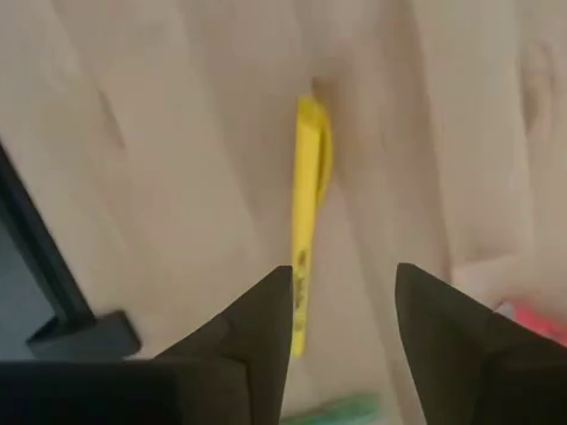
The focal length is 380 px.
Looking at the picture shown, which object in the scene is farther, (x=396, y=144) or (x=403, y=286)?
(x=396, y=144)

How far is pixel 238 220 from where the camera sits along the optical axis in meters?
0.20

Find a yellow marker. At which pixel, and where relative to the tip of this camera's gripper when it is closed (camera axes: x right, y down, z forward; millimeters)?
(308,202), offset (-6, -24, 74)

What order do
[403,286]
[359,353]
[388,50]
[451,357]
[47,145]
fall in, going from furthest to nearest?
[359,353]
[47,145]
[388,50]
[403,286]
[451,357]

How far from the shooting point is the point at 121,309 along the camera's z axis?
0.713 ft

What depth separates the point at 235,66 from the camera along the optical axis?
174 millimetres

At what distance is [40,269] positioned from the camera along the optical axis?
212 millimetres

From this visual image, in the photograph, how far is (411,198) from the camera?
188mm

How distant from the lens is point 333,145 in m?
0.18

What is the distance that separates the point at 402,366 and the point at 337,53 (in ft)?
0.57

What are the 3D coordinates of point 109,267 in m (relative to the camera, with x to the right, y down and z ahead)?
(-0.092, 0.029, 0.209)

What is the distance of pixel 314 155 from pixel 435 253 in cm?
8.4

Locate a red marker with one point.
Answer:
(545, 331)

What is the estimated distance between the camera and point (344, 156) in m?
0.18

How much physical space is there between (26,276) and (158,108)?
120mm

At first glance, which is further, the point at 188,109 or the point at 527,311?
the point at 527,311

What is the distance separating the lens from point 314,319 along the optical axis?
21.2 cm

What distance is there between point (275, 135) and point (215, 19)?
2.19 inches

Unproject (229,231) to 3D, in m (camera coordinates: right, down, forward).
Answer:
(-0.027, 0.010, 0.199)
